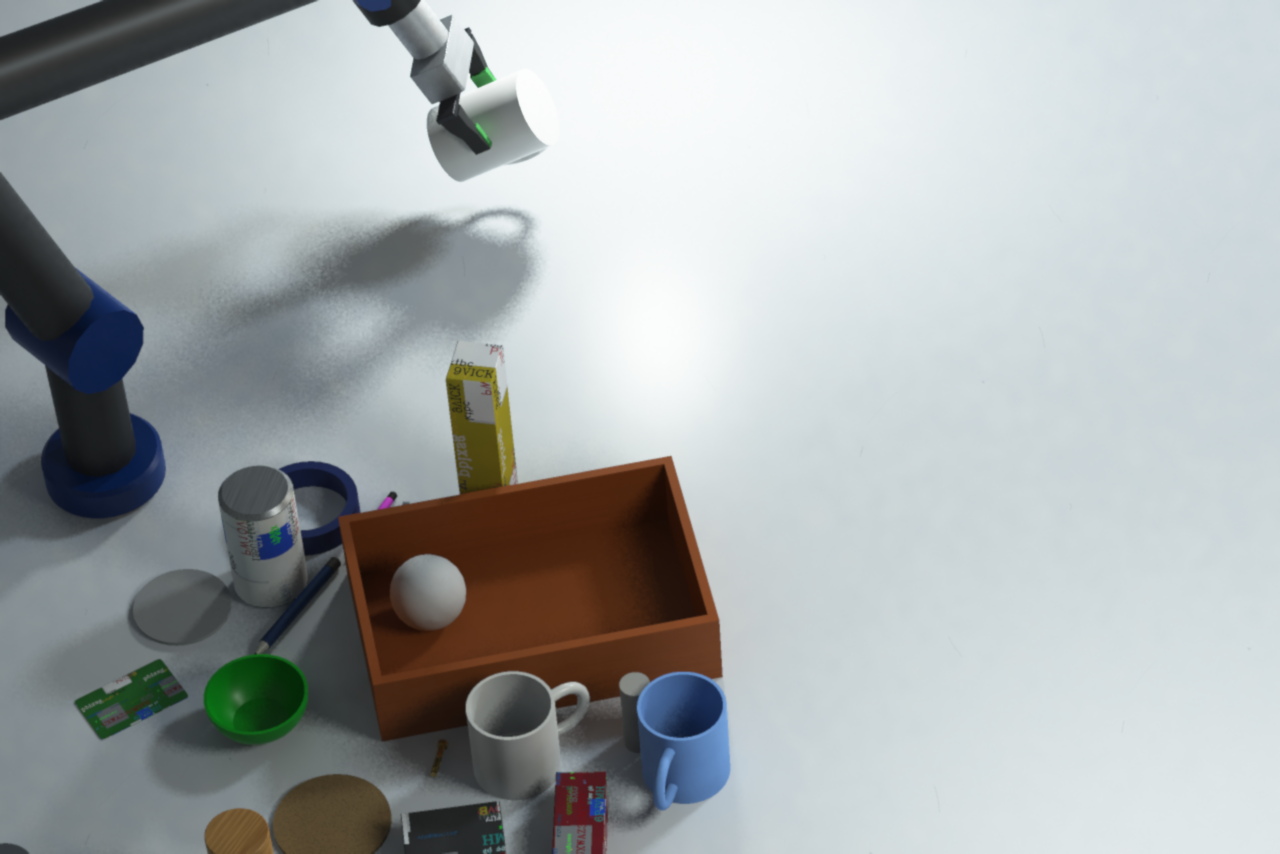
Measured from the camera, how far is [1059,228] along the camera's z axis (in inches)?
154.05

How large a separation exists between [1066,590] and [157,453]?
0.832 metres

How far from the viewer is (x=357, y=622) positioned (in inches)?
141.71

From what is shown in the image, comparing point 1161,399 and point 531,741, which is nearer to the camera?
point 531,741

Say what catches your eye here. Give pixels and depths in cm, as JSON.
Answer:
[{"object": "can", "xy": [263, 536], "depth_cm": 355.6}, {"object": "bowl", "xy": [256, 698], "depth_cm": 355.0}]

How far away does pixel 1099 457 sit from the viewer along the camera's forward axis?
3.702m

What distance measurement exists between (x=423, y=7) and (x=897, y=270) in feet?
1.688

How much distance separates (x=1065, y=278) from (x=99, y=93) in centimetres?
100.1

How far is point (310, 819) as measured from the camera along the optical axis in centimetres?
345.4

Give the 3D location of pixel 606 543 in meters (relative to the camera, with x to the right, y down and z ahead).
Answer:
(-0.030, 0.104, 3.657)

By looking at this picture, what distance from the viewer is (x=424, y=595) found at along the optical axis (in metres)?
3.549

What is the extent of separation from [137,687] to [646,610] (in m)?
0.450

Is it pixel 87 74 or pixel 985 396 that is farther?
pixel 985 396

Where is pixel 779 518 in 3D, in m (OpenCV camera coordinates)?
(0.125, 0.082, 3.671)

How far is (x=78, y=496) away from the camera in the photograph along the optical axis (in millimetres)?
3692

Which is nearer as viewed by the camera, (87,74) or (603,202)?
(87,74)

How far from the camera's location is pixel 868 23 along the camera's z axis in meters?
4.136

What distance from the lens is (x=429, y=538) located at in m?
3.629
